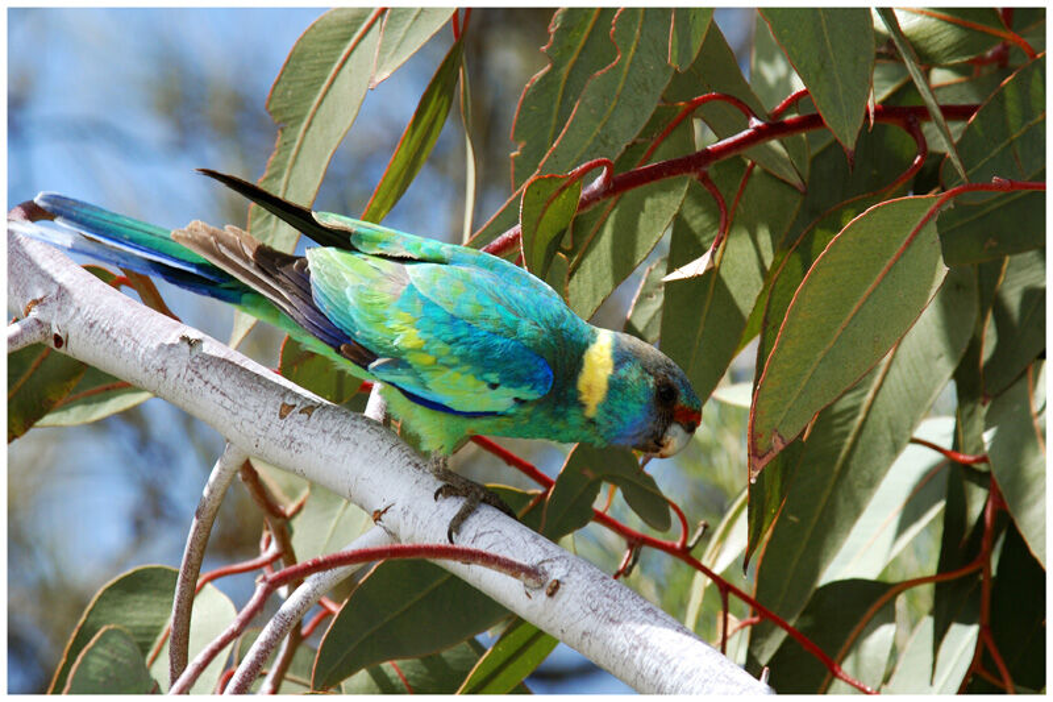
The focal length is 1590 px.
how long is the green leaf located at x=852, y=456 20.9 cm.
how long is the green bird located at x=415, y=323 31.1 cm.
Report the depth value at the white tree branch located at x=361, y=474. 61.7 cm.
How wide should I open the fingers to get around the green bird located at x=415, y=323? 7.7 cm.
